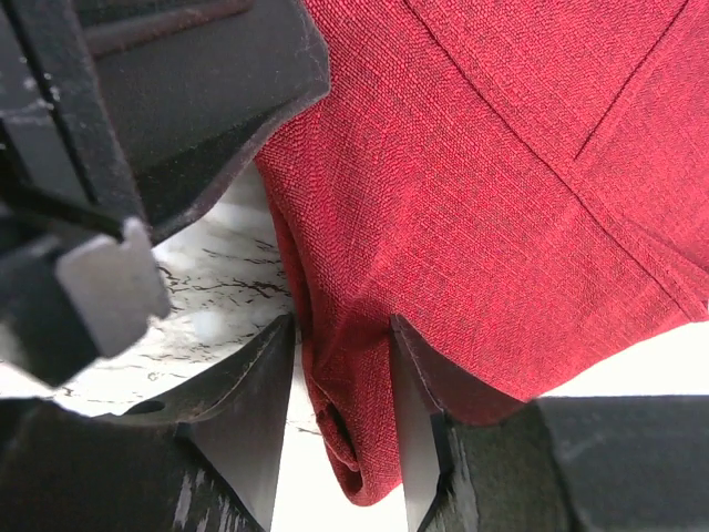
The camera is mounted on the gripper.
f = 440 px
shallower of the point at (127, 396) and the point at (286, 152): the point at (286, 152)
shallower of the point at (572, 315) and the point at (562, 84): the point at (562, 84)
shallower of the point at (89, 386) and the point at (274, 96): the point at (274, 96)
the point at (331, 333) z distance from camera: 5.6 inches
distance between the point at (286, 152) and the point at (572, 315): 6.2 inches
